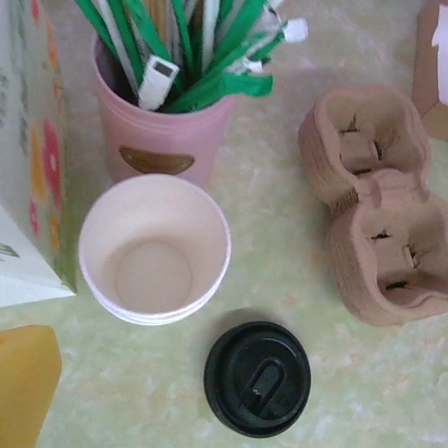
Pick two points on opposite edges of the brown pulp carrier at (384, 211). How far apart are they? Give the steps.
Real size: about 20.9 cm
Endpoints: (344, 89), (420, 319)
Size in pixels = sqrt((420 - 344)^2 + (319 - 89)^2) = 242 px
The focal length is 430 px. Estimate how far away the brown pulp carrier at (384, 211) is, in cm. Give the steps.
Distance = focal length * real size / size in pixels = 430 * 20.9 / 242 = 37.1 cm
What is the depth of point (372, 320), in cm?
35.3
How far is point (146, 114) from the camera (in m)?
0.272
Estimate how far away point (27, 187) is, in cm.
22.3
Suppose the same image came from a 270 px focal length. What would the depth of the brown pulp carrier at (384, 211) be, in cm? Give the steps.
Distance = focal length * real size / size in pixels = 270 * 20.9 / 242 = 23.3 cm
